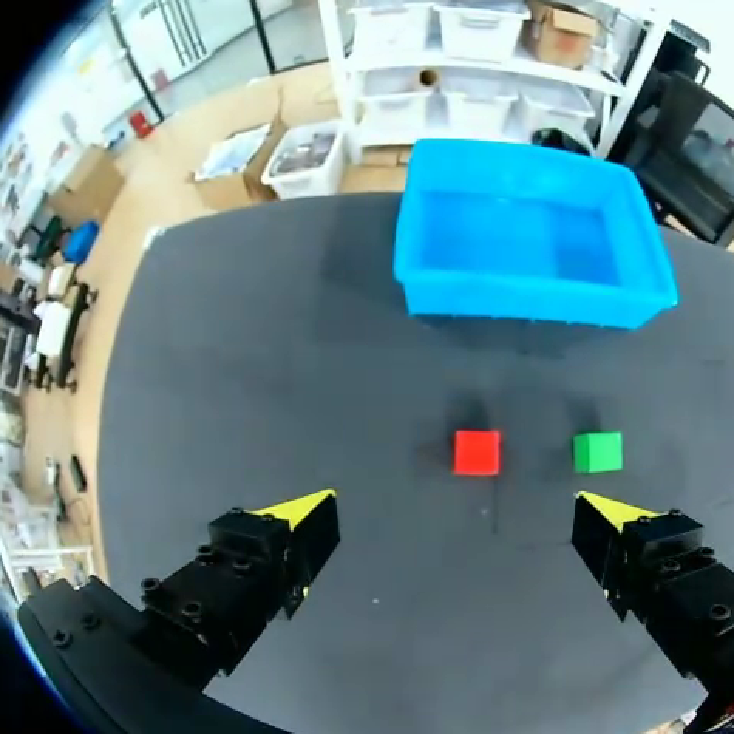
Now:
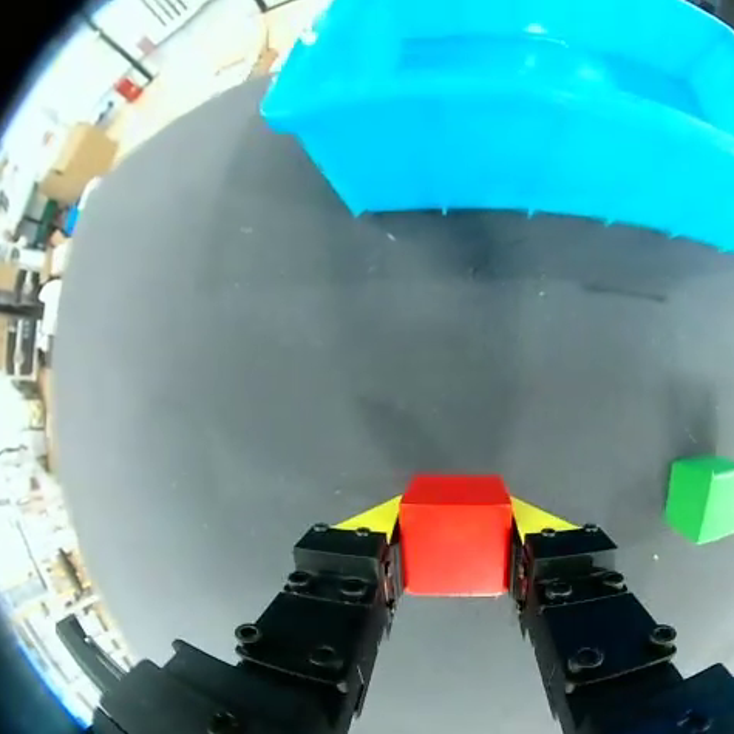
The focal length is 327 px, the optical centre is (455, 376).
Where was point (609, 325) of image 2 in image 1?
[531, 370]
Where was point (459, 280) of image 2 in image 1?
[461, 349]
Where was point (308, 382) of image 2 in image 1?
[385, 394]
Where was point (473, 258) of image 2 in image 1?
[467, 339]
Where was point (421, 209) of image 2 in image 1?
[443, 314]
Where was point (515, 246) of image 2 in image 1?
[486, 334]
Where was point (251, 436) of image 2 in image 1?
[345, 423]
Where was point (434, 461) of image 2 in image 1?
[449, 433]
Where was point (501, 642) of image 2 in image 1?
[487, 552]
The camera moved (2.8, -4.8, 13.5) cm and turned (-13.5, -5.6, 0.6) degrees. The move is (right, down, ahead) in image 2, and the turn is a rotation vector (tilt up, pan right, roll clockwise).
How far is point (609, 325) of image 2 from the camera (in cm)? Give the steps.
Same point in image 1: (531, 370)
Lens distortion: too large to triangulate
Estimated depth ~ 11.8 cm
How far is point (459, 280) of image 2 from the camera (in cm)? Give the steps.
Same point in image 1: (461, 349)
Lens distortion: small
Without the rotation = (461, 349) rotated by (13.5, 5.6, -0.6) degrees = (494, 268)
Parallax in x = 494 - 459 = 35 px
Pixels from centre = 494 - 455 = 39 px
Depth = (focal length * move right - pixels from centre * move ahead) / parallax = (327 * 2.8 - 39 * 13.5) / 35 = (915.6 - 526.5) / 35 = 389.1 / 35 = 11.1 cm
